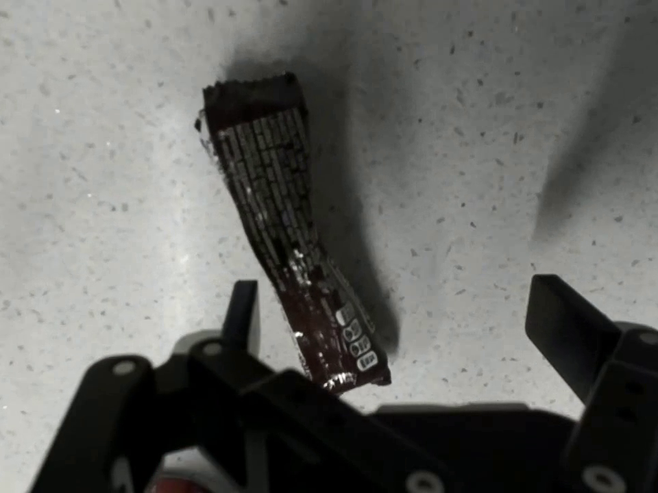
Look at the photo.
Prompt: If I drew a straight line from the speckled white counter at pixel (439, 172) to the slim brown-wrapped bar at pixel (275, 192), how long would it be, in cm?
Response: Roughly 6.3 centimetres.

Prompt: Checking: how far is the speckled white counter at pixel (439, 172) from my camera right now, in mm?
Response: Roughly 178 millimetres.

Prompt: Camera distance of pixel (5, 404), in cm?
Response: Roughly 22.0 centimetres.

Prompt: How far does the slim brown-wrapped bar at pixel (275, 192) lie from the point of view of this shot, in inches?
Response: Roughly 5.9 inches.

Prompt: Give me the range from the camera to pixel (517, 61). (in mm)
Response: Roughly 163 millimetres.

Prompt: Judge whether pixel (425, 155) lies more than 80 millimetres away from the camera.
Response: Yes.

